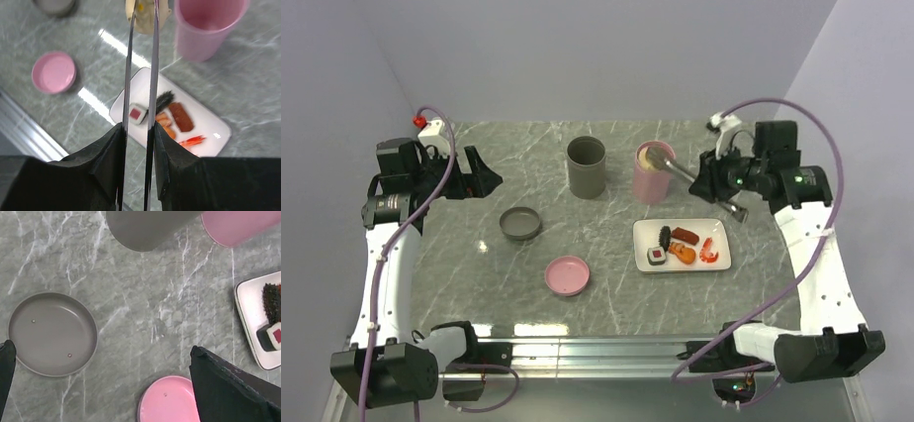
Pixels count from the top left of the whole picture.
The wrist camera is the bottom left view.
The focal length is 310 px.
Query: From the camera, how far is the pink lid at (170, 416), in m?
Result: 0.447
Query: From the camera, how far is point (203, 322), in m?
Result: 0.515
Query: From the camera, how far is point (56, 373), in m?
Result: 0.389
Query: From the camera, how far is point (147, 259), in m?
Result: 0.486
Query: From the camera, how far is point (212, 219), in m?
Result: 0.533
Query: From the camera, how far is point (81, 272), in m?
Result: 0.432
